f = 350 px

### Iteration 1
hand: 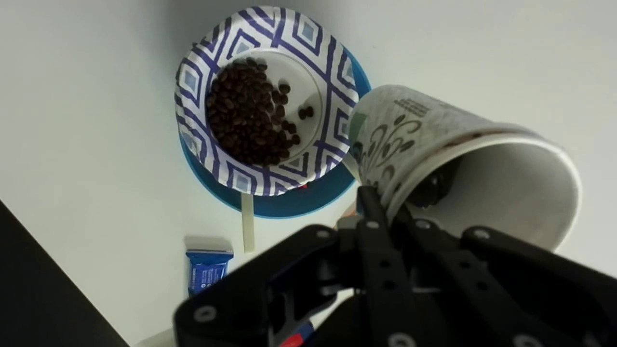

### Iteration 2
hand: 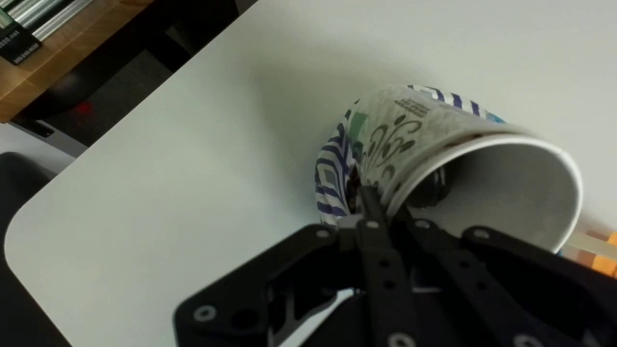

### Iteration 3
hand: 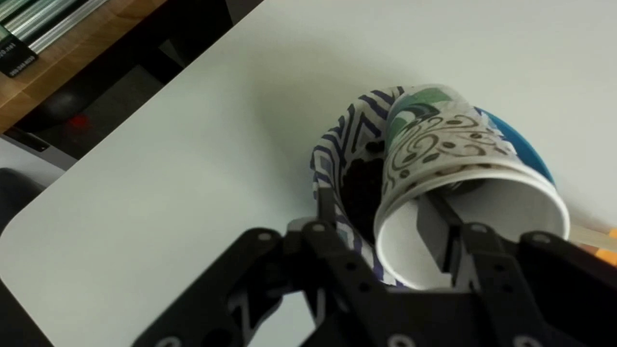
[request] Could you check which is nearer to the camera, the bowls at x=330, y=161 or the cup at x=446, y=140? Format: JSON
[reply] {"answer": "cup"}
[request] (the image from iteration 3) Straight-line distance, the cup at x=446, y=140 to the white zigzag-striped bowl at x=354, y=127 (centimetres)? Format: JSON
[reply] {"answer_cm": 9.1}
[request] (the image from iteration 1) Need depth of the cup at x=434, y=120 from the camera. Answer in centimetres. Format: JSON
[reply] {"answer_cm": 16.3}
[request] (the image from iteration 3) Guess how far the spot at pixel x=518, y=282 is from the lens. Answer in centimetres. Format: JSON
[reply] {"answer_cm": 9.0}
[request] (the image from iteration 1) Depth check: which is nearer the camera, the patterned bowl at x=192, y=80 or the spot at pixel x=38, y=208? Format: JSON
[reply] {"answer": "patterned bowl at x=192, y=80"}
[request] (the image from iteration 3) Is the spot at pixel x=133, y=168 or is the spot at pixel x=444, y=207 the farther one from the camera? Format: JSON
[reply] {"answer": "spot at pixel x=133, y=168"}
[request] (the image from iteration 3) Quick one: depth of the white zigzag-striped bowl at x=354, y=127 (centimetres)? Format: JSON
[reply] {"answer_cm": 26.1}
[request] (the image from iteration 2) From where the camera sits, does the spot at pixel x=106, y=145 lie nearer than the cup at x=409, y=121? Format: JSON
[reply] {"answer": false}
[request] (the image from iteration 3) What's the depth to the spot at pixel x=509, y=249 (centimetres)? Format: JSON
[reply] {"answer_cm": 12.2}
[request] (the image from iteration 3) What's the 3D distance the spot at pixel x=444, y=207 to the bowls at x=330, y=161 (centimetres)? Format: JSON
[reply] {"answer_cm": 10.9}
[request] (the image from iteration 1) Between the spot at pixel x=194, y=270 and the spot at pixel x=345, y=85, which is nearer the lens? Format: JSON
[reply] {"answer": "spot at pixel x=345, y=85"}
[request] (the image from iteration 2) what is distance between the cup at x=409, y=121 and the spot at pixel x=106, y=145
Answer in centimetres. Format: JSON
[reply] {"answer_cm": 30.4}
